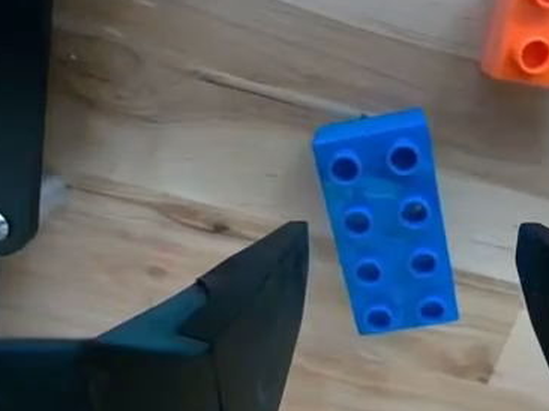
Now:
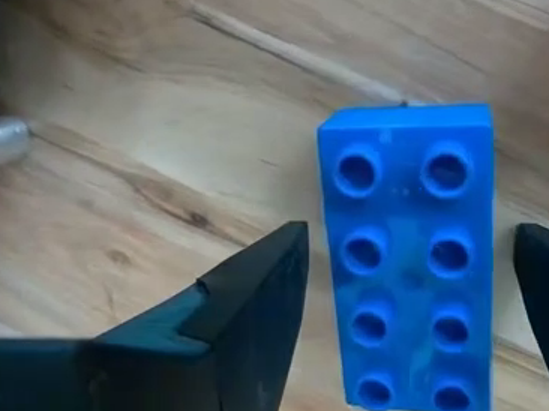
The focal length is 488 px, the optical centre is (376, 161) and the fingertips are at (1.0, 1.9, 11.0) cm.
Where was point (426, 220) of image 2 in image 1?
[395, 193]
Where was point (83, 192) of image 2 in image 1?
[118, 225]
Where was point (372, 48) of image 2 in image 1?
[334, 81]
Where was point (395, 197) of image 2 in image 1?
[372, 181]
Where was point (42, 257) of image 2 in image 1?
[88, 285]
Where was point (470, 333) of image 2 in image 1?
[436, 262]
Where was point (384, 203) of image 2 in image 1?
[366, 186]
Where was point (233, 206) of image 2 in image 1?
[246, 212]
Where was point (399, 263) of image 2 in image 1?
[382, 225]
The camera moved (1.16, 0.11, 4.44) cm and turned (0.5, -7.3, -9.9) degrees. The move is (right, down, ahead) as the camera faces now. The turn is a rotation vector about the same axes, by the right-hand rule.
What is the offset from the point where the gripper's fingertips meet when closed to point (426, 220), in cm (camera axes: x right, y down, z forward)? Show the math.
Match in image 1: (395, 193)
Lens distortion: small
Without the rotation = (395, 193) rotated by (-0.5, 7.3, 9.9) degrees = (451, 206)
Disparity in x = 451 - 426 = 25 px
Pixels from centre = 451 - 376 = 75 px
Depth = (focal length * move right - pixels from centre * move ahead) / disparity = (488 * 1.16 - 75 * 4.44) / 25 = (566.08 - 333) / 25 = 233.08 / 25 = 9.3 cm
Right of the camera = (x - centre x) * depth / focal length = (426 - 376) * 9.3 / 488 = 1.0 cm
Down from the camera = (y - centre y) * depth / focal length = (220 - 161) * 9.3 / 488 = 1.1 cm
From the fingertips = (right, down, depth) - fingertips = (1.0, 1.1, 9.3) - (1.0, 1.9, 11.0) = (0.0, -0.8, -1.7) cm
Between the fingers? maybe
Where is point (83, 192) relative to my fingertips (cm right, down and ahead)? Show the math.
Match in image 1: (118, 225)
Lens distortion: small
Without the rotation = (118, 225) rotated by (-0.5, 7.3, 9.9) degrees = (186, 188)
Disparity in x = 186 - 83 = 103 px
Pixels from centre = 186 - 376 = -190 px
Depth = (focal length * move right - pixels from centre * move ahead) / disparity = (488 * 1.16 - (-190) * 4.44) / 103 = (566.08 - (-843.6)) / 103 = 1409.68 / 103 = 13.7 cm
Right of the camera = (x - centre x) * depth / focal length = (83 - 376) * 13.7 / 488 = -8.2 cm
Down from the camera = (y - centre y) * depth / focal length = (192 - 161) * 13.7 / 488 = 0.9 cm
From the fingertips = (right, down, depth) - fingertips = (-8.2, 0.9, 13.7) - (1.0, 1.9, 11.0) = (-9.2, -1.0, 2.7) cm
Between the fingers? no
